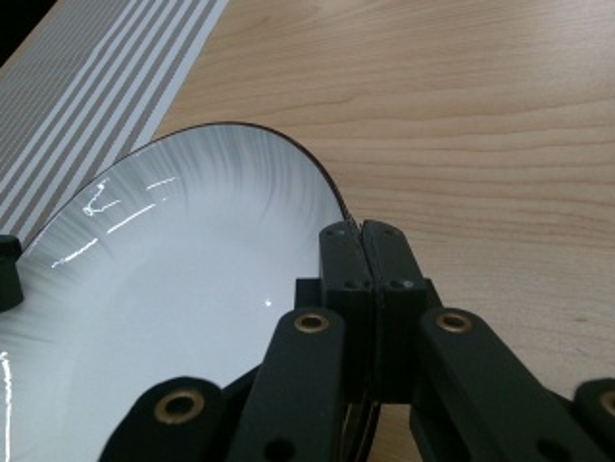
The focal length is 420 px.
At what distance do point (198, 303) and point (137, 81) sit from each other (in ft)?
0.78

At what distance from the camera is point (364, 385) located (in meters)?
0.08

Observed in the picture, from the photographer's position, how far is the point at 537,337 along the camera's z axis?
136mm

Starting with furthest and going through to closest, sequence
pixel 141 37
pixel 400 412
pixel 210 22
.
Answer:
pixel 141 37 → pixel 210 22 → pixel 400 412

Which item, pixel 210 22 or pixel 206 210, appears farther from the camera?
pixel 210 22

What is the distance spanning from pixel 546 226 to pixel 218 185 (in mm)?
139

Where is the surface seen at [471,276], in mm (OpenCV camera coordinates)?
(62, 17, 155)

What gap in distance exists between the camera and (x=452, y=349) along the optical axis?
64mm

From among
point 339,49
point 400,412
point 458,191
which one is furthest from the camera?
point 339,49

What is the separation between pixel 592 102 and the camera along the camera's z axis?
17.0cm

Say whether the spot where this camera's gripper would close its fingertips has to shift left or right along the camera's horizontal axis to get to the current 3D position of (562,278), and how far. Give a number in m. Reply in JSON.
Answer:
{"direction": "right", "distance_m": 0.076}

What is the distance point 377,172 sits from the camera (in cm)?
19.8

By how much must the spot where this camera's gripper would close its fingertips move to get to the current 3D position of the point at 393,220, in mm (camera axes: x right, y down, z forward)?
(24, -11, 69)

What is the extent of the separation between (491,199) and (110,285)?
0.593 feet

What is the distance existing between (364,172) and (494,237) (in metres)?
0.07

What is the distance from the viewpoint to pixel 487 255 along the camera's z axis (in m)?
0.16

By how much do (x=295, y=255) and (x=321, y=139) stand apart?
0.08m

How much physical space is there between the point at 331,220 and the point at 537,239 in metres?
0.08

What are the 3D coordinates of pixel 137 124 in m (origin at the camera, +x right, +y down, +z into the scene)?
(-0.123, -0.078, 0.308)

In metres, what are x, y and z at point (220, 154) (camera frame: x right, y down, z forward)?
(-0.040, -0.035, 0.192)

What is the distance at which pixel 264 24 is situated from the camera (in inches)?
12.25

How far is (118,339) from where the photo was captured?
0.20 meters

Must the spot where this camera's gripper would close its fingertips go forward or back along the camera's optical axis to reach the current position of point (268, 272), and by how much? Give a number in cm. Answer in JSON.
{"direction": "forward", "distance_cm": 6.4}

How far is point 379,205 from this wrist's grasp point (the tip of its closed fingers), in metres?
0.08

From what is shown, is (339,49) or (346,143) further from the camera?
(339,49)

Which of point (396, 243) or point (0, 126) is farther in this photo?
point (0, 126)

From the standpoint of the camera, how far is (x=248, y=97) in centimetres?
27.1
